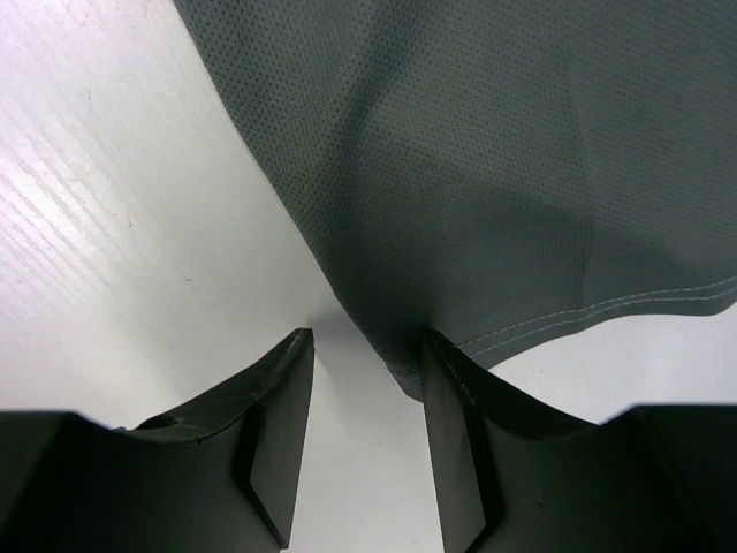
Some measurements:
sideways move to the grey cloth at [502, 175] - right: 38 mm
